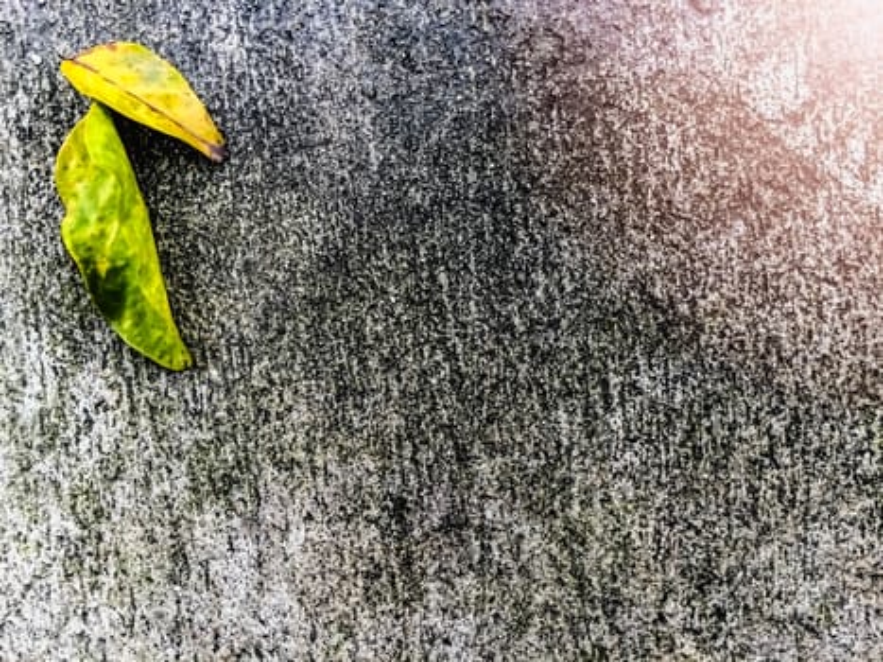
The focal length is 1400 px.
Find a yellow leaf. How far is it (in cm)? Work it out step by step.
Pixel: (144, 93)
Edges: (80, 53), (225, 152)
Apparent size = sqrt((225 - 80)^2 + (152 - 53)^2) = 176 px
True size: about 5.6 cm
Depth = focal length * true size / apparent size = 1400 * 5.6 / 176 = 44.5 cm
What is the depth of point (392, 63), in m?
0.461
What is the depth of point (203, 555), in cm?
46.1
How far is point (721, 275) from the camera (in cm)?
45.6
